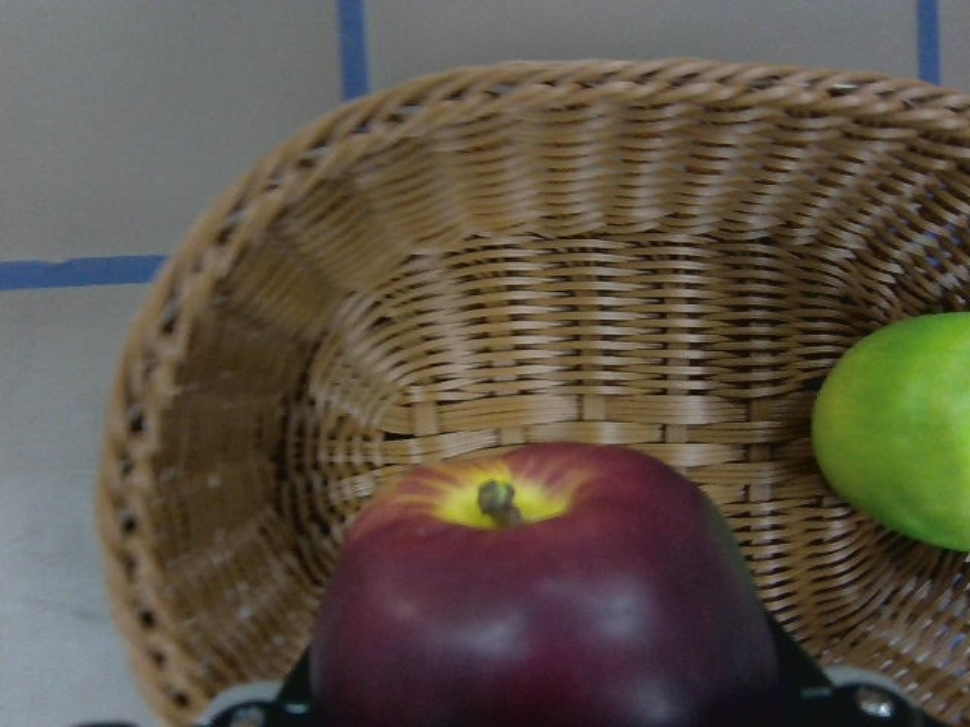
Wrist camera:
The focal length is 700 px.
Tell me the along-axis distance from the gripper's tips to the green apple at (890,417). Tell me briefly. 4.9 centimeters.
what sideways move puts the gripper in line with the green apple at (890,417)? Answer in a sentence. It's 10.5 centimeters right.
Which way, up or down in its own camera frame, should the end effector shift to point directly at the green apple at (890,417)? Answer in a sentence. I'd say up.
